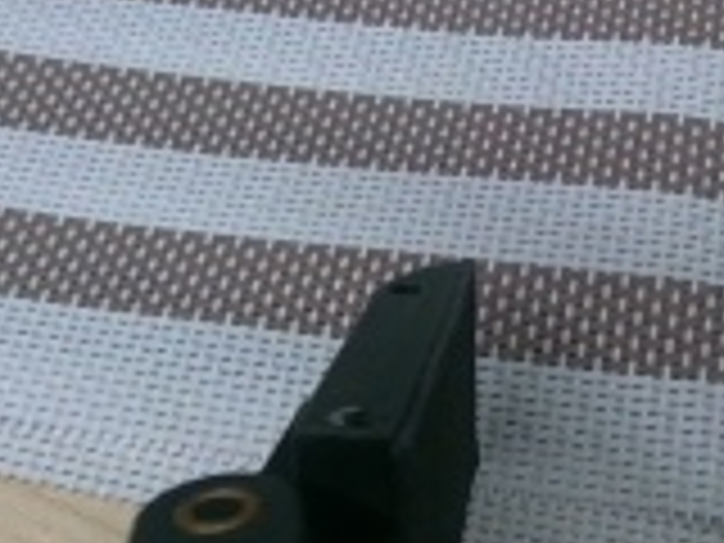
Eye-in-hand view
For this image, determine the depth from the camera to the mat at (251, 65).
14.1 centimeters
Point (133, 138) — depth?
14.0 centimeters
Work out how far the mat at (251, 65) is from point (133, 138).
1.8 centimeters
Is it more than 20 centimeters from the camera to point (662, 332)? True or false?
false
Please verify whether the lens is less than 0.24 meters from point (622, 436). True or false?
true
